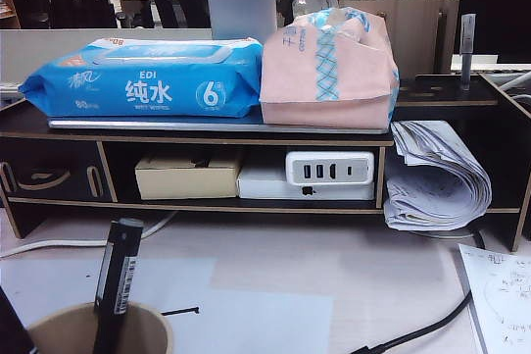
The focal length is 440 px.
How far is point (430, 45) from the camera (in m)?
0.541
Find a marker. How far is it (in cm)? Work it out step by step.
Position in the image: (116, 270)
Endpoints: (97, 315), (123, 320)
Span in pixels = √((123 - 97)² + (320 - 315)²) = 26 px
Physical span ≈ 1.2 cm
Distance from the camera = focal length · physical span / span in pixels = 440 · 1.2 / 26 = 20.3 cm
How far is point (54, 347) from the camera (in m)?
0.206
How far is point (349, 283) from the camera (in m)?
0.373
